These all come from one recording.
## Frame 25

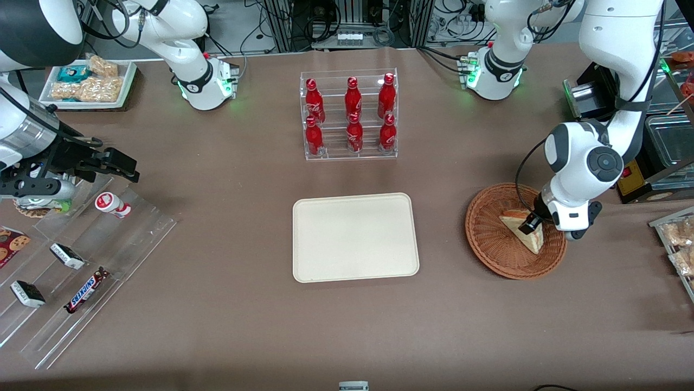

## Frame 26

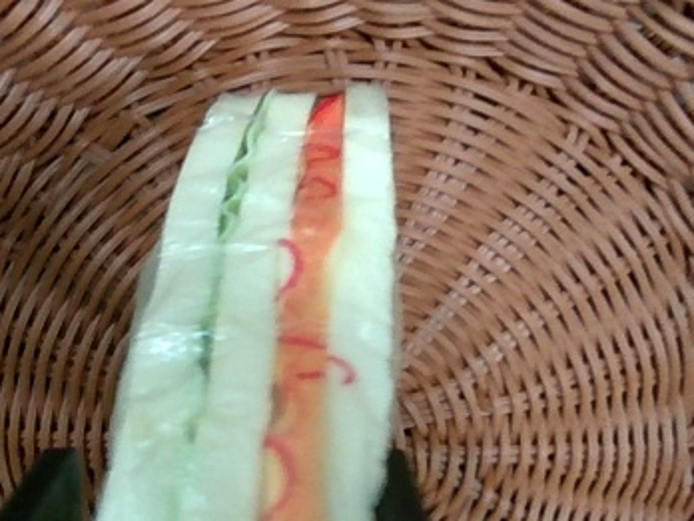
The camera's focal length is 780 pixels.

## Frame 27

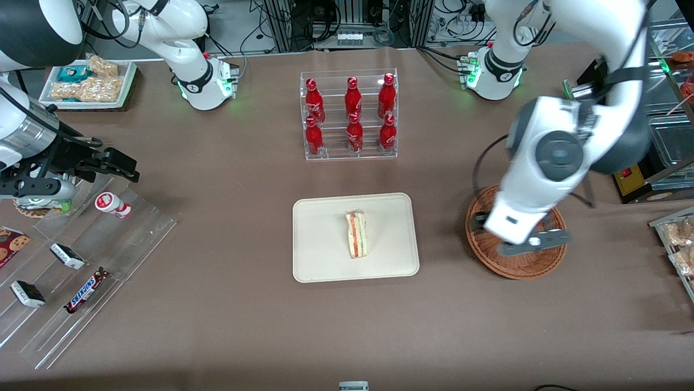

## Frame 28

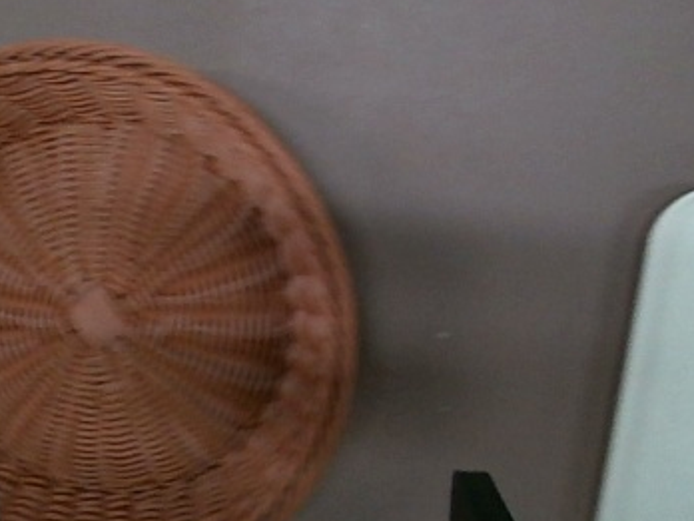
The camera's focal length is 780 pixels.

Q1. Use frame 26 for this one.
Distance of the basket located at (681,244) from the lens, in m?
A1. 0.23 metres

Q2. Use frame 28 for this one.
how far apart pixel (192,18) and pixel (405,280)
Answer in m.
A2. 0.18 metres

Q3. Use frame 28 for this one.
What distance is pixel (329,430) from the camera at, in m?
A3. 0.39 metres

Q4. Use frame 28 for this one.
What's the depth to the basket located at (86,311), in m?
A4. 0.43 metres

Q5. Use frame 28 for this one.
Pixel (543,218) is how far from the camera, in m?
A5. 0.42 metres

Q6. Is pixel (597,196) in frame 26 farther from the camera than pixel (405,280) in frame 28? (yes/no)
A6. no

